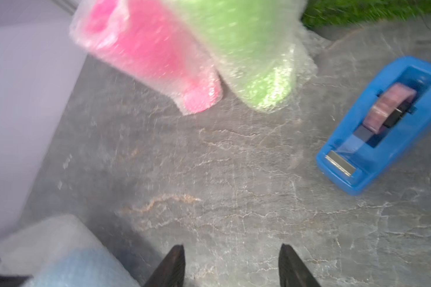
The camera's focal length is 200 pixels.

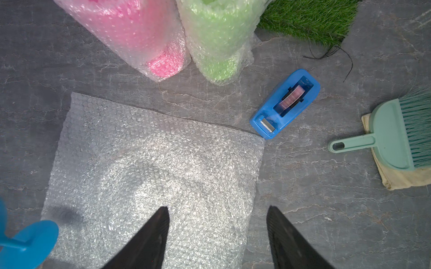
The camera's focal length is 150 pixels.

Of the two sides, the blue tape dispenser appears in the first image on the right.
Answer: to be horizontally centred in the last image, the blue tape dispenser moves left.
